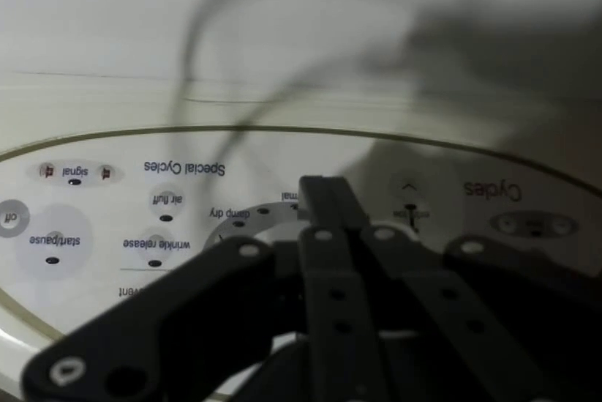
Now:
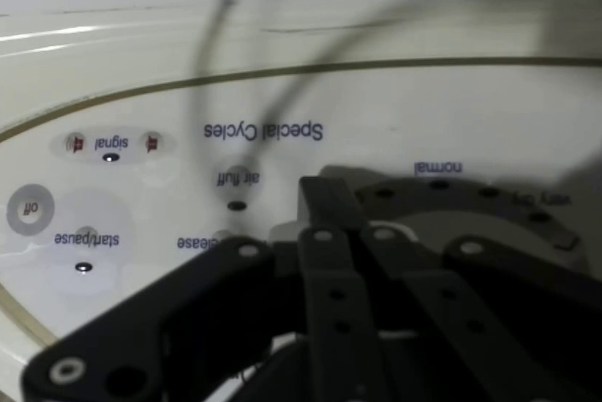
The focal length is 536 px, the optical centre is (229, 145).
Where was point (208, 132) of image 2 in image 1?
[146, 167]
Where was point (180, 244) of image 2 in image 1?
[125, 244]
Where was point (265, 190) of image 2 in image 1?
[186, 208]
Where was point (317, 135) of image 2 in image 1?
[221, 172]
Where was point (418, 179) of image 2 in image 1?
[284, 203]
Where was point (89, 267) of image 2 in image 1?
[56, 261]
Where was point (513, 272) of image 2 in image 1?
on the gripper
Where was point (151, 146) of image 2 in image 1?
[105, 175]
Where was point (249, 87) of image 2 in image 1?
[177, 137]
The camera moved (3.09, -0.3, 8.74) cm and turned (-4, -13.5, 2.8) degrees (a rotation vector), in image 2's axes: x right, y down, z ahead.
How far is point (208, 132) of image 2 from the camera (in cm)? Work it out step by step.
In image 1: (146, 167)
Lens distortion: small
Without the rotation = (146, 167) rotated by (4, 13.5, -2.8) degrees = (273, 130)
Disparity in x = 273 - 208 = 65 px
Pixels from centre = 273 - 229 = 44 px
Depth = (focal length * move right - pixels from centre * move ahead) / disparity = (536 * 3.09 - 44 * 8.74) / 65 = (1656.24 - 384.56) / 65 = 1271.68 / 65 = 19.6 cm
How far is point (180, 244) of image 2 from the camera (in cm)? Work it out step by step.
In image 1: (125, 244)
Lens distortion: small
Without the rotation = (125, 244) rotated by (4, 13.5, -2.8) degrees = (257, 206)
Disparity in x = 257 - 180 = 77 px
Pixels from centre = 257 - 229 = 28 px
Depth = (focal length * move right - pixels from centre * move ahead) / disparity = (536 * 3.09 - 28 * 8.74) / 77 = (1656.24 - 244.72) / 77 = 1411.52 / 77 = 18.3 cm
